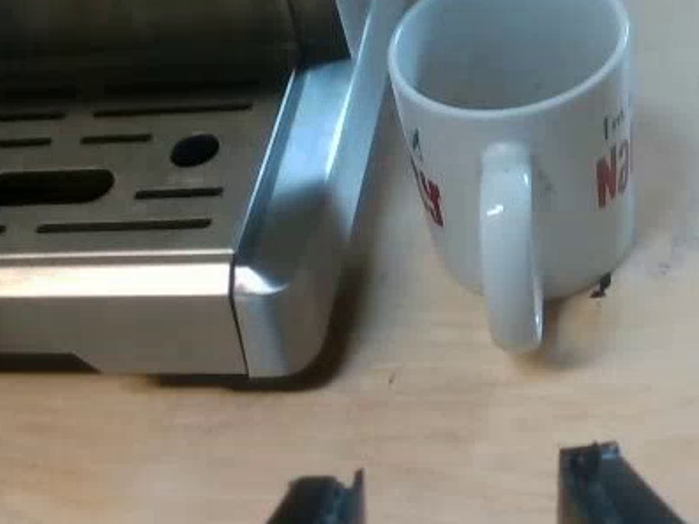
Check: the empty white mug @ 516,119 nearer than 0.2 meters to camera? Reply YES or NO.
NO
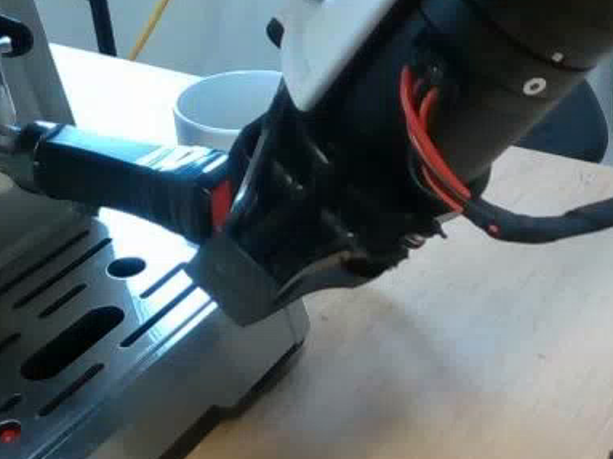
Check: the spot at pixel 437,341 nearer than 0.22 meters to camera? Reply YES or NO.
NO
